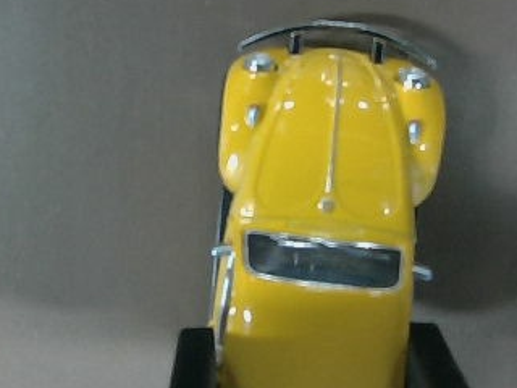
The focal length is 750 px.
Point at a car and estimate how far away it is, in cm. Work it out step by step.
Pixel: (332, 130)
Endpoints: (213, 253), (413, 262)
Size in the image = sqrt((413 - 213)^2 + (262 - 253)^2) = 200 px
Real size: about 4.1 cm
Distance from the camera = focal length * real size / size in the image = 750 * 4.1 / 200 = 15.4 cm
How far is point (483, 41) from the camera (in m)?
0.175
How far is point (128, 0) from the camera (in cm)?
17.9
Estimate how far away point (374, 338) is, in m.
0.141
